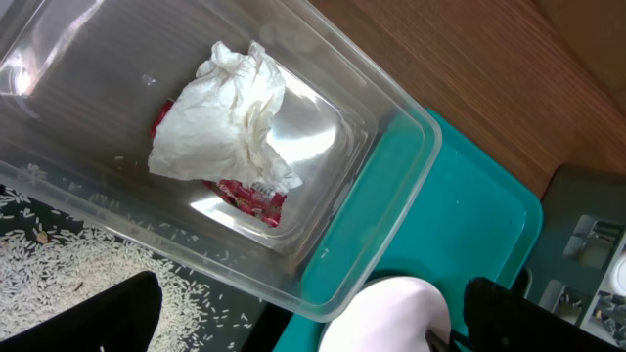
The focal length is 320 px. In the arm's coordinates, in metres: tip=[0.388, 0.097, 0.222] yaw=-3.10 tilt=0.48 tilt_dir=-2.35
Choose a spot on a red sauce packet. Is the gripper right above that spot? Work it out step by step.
Red sauce packet: at (255, 199)
Going straight down, the gripper lands at: (235, 188)
Offset right in the picture ≈ 0.018 m
Offset up in the picture ≈ -0.012 m
Picture right, in the arm's axes = (cos(yaw), sin(yaw)) = (cos(-3.10), sin(-3.10)) = (-0.999, -0.042)
Picture up, in the arm's axes = (-sin(yaw), cos(yaw)) = (0.042, -0.999)
Move = offset right · picture right + offset up · picture up = 0.018 · (-0.999, -0.042) + (-0.012) · (0.042, -0.999) = (-0.018, 0.011) m
Target = tip + move = (0.388, 0.097) + (-0.018, 0.011) = (0.370, 0.108) m
Distance to move = √((-0.018)² + 0.011²) = 0.021 m
Lined up (within 0.02 m)? 0.021 ≥ 0.02, so no
